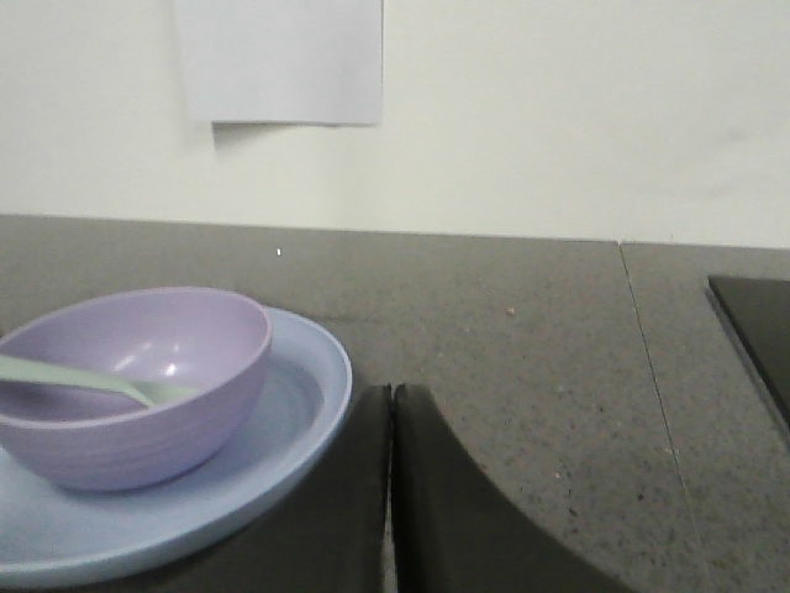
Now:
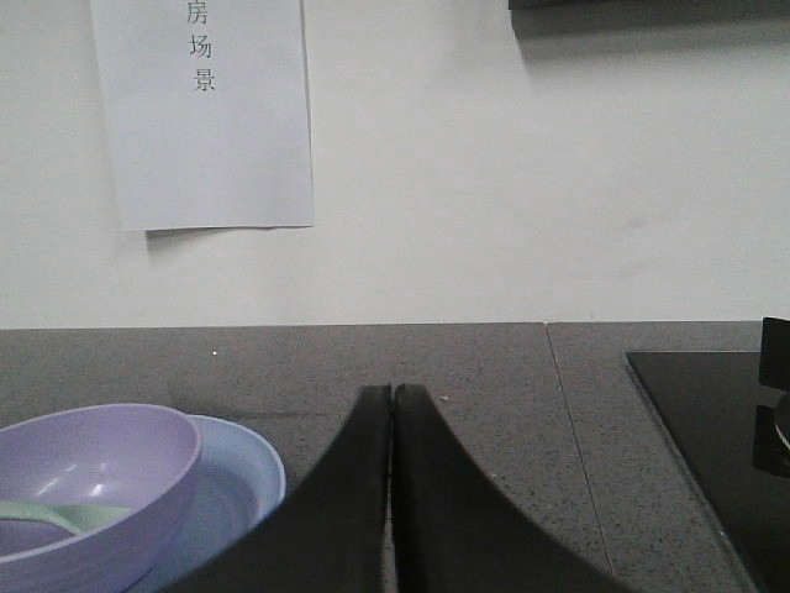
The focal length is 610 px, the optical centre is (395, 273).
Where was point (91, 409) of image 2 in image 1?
[165, 293]
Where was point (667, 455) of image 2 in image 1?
[748, 382]
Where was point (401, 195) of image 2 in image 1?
[477, 97]
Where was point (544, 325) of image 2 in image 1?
[619, 244]
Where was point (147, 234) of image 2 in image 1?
[214, 125]
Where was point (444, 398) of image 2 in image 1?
[510, 310]
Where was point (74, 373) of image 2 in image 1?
[145, 261]
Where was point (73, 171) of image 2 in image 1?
[142, 58]
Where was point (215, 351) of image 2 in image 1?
[279, 251]
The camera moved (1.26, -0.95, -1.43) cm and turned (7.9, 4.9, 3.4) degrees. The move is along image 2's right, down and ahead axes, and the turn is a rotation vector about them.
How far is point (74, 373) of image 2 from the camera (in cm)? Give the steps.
In image 1: (145, 261)
Lens distortion: small
With the camera's turn undone = (145, 261) rotated by (-7.9, -4.9, -3.4) degrees = (81, 364)
Shift in y = 364 - 373 = -9 px, too small to triangulate
Depth by eye ≈ 59.2 cm
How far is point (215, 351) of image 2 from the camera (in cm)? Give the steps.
In image 1: (279, 251)
Lens distortion: small
With the camera's turn undone = (279, 251) rotated by (-7.9, -4.9, -3.4) degrees = (224, 344)
Shift in x = 224 - 215 = 9 px, too small to triangulate
Depth by eye ≈ 62.4 cm
